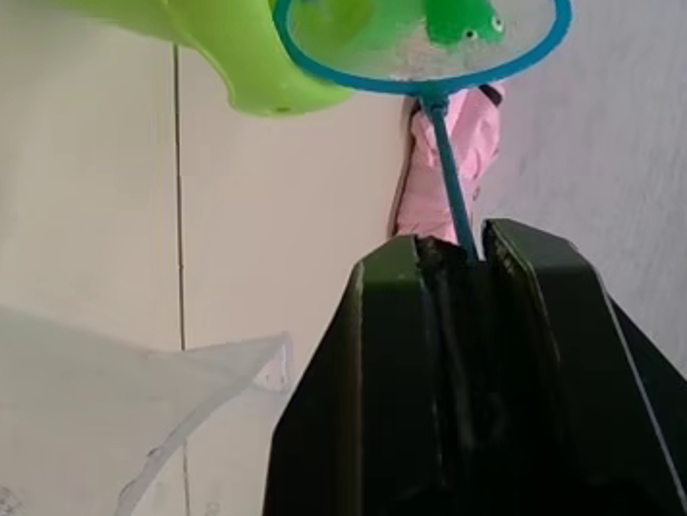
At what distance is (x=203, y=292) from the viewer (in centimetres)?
33.0

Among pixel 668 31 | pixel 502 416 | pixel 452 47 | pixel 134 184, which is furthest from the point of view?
pixel 668 31

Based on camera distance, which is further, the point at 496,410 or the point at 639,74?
the point at 639,74

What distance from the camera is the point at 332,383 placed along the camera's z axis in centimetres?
6.7

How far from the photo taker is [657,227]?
674mm

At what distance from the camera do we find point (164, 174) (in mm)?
281

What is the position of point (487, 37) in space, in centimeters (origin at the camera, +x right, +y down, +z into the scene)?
(3.3, -5.0, 16.8)

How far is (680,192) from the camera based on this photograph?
65.6 cm

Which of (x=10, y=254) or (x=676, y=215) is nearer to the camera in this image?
(x=10, y=254)

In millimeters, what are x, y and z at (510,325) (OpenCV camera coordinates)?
(16, 6, 71)

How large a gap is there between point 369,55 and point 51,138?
0.110 m

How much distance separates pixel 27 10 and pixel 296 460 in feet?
0.592

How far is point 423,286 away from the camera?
74 mm

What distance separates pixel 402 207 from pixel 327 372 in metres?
0.471

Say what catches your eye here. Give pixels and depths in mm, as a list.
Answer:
- green fish [464,10]: 169 mm

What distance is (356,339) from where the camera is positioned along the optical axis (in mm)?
68

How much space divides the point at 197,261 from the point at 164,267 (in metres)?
0.023

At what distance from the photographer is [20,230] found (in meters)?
0.223
